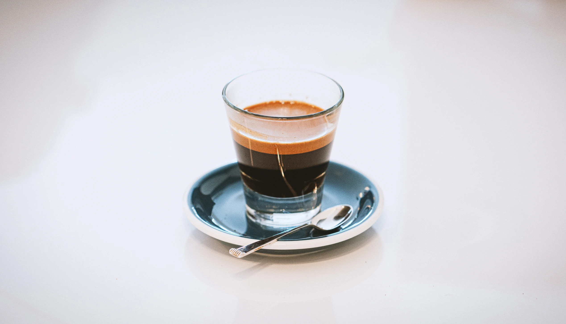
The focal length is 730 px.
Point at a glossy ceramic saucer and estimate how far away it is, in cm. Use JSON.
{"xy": [237, 229], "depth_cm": 45.1}
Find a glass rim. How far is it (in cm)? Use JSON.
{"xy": [275, 117], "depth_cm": 42.2}
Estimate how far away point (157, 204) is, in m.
0.501
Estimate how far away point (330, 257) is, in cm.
44.0
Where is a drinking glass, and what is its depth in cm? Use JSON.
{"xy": [283, 143], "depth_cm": 43.5}
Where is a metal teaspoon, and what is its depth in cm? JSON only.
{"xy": [316, 221], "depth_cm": 44.9}
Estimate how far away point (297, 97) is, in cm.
49.4
